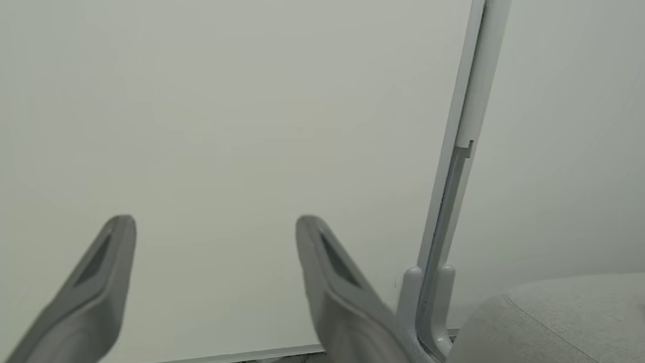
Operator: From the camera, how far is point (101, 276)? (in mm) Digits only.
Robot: 74
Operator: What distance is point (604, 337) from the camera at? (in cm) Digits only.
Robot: 54.7
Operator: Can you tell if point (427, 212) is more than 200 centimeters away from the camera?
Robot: nope
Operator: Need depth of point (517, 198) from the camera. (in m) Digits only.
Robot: 0.974
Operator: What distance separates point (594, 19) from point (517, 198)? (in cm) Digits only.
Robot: 36.2
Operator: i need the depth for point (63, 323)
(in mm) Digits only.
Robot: 64
